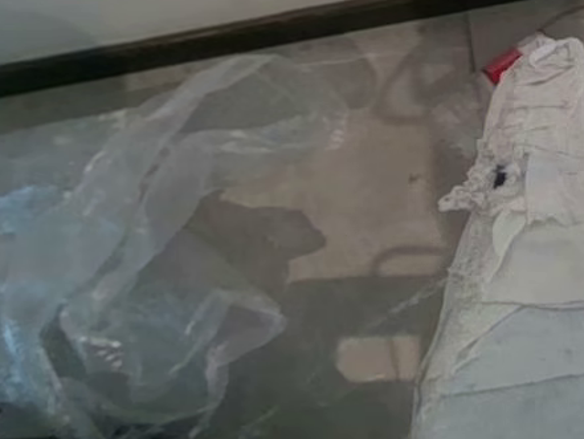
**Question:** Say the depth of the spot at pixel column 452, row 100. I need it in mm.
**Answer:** 726

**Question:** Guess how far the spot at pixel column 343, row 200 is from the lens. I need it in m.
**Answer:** 0.744

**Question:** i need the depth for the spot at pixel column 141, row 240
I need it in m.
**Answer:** 0.543

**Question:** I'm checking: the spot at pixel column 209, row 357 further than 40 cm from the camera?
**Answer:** yes

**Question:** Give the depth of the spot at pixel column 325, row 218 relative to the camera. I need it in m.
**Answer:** 0.747

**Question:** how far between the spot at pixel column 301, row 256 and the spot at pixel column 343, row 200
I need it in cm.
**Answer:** 5.8

